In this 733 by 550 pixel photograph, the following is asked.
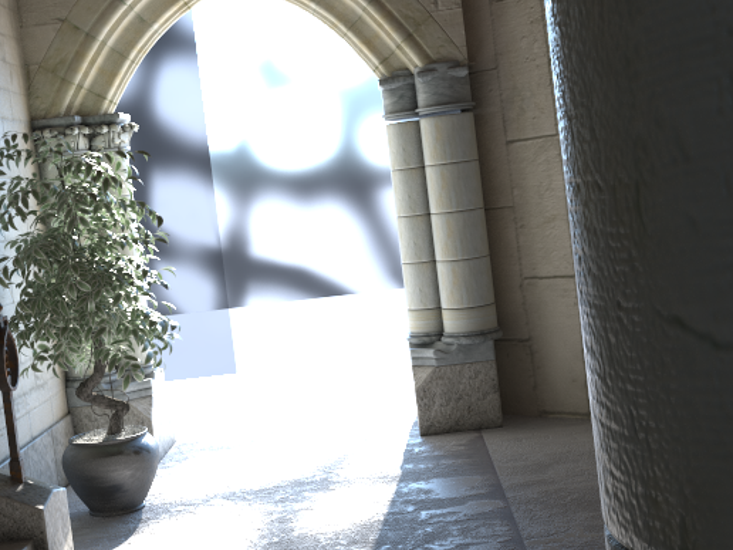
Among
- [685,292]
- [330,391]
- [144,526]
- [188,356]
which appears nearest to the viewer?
[685,292]

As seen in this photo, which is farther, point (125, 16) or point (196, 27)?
point (196, 27)

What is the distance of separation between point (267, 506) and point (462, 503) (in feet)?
2.66

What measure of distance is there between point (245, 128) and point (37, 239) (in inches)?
112

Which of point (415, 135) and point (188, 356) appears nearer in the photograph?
point (415, 135)

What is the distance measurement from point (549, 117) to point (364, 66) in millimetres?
2150

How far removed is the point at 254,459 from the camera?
598 cm

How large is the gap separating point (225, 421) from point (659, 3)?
6.84 metres

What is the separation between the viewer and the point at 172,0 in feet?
20.1

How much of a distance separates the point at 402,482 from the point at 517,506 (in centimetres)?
70

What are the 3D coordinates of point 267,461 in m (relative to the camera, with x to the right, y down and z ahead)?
(-0.47, 0.87, 5.91)

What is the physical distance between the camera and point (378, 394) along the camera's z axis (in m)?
7.47

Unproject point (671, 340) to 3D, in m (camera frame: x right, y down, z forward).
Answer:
(0.11, 0.02, 0.44)

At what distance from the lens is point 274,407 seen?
7439mm

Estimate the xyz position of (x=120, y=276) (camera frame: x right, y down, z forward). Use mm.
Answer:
(-956, 5, 4845)

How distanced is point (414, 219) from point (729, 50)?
228 inches

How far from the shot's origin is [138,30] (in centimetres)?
616

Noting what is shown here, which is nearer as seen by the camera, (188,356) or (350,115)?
(350,115)

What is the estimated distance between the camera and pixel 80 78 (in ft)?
19.9

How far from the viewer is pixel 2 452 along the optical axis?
503cm

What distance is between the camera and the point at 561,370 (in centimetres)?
611

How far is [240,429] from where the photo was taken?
22.4 ft

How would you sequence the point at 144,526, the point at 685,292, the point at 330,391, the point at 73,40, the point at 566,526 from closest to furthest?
1. the point at 685,292
2. the point at 566,526
3. the point at 144,526
4. the point at 73,40
5. the point at 330,391
